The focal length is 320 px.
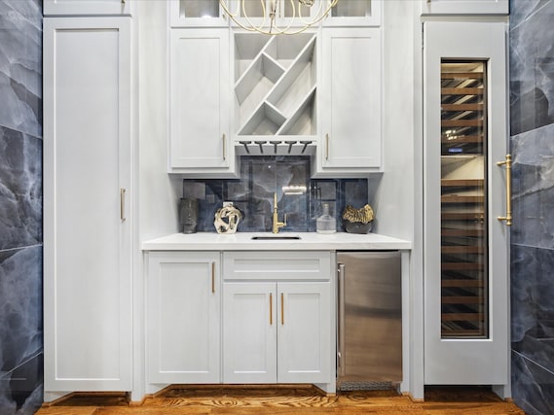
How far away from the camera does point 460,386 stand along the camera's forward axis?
185 centimetres

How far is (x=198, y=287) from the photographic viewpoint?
1707 mm

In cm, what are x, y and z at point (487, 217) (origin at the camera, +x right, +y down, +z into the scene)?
(110, 5, 171)

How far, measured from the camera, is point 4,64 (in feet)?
4.63

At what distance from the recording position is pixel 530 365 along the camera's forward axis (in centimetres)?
158

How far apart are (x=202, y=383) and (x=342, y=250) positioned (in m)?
1.03

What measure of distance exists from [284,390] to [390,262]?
926 mm

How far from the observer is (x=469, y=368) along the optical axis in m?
1.69

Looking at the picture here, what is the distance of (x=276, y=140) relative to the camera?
6.48 feet

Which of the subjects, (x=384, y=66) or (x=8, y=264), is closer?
(x=8, y=264)

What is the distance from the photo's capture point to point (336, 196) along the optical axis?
240cm

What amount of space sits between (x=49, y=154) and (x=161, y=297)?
925 mm

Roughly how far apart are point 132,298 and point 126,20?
4.64 feet

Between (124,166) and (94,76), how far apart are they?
0.49 meters

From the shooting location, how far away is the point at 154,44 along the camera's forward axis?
1.87m

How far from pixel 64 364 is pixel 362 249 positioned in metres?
1.65

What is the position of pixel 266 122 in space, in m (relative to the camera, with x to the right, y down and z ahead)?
(-0.08, -0.60, 2.30)

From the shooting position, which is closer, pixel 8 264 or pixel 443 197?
pixel 8 264

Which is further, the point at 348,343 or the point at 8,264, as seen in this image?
the point at 348,343

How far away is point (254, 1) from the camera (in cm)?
205

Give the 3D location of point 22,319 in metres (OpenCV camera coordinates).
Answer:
(-1.20, 0.53, 1.53)
